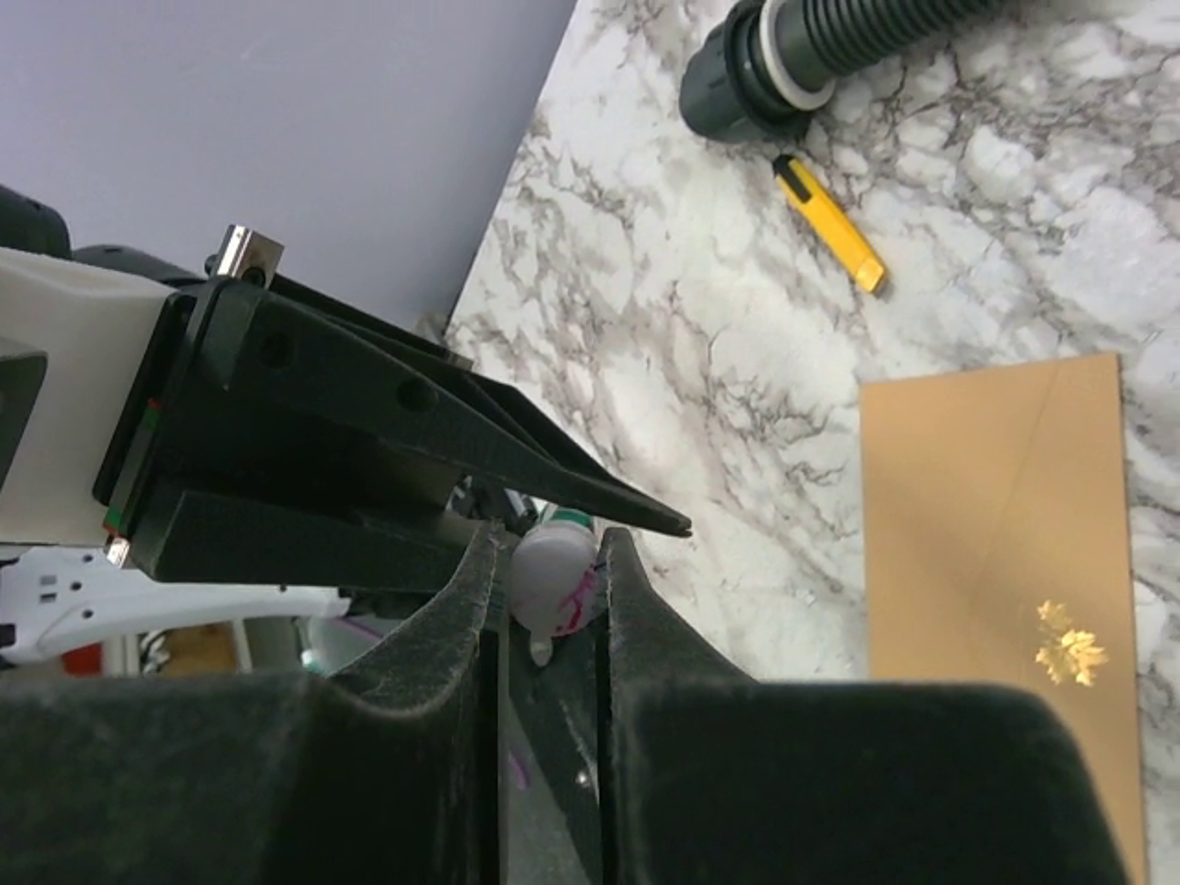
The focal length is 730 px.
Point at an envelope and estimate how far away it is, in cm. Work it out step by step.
Location: (998, 548)
Opposite edges: (870, 629), (1132, 617)
Apparent span = √((1132 - 870)² + (629 - 617)²) = 262 px
True span ≈ 11.0 cm
Distance from the camera = focal length · true span / apparent span = 730 · 11.0 / 262 = 30.6 cm
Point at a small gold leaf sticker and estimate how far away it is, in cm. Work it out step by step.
Location: (1066, 655)
Opposite edges: (1046, 666), (1080, 630)
Apparent span = √((1080 - 1046)² + (666 - 630)²) = 50 px
True span ≈ 2.0 cm
Distance from the camera = focal length · true span / apparent span = 730 · 2.0 / 50 = 29.2 cm
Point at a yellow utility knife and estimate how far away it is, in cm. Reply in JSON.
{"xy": [804, 192], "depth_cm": 38.0}
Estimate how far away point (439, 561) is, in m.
0.188
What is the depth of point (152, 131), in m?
0.540
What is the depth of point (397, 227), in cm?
67.7
